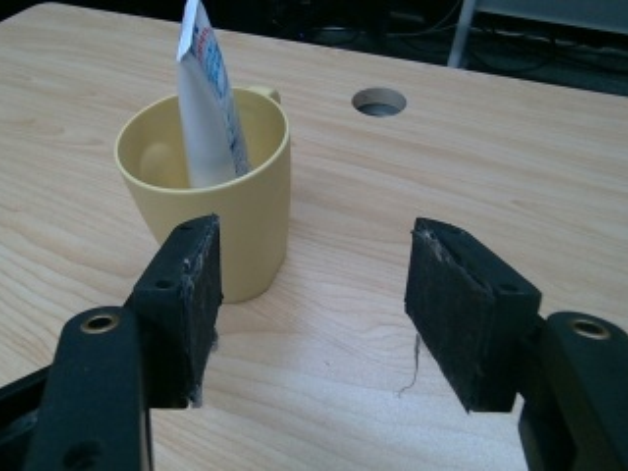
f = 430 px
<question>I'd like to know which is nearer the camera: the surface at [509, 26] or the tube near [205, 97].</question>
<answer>the tube near [205, 97]</answer>
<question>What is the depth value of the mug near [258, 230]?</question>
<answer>213mm</answer>
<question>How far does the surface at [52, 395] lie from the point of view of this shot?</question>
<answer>51mm</answer>
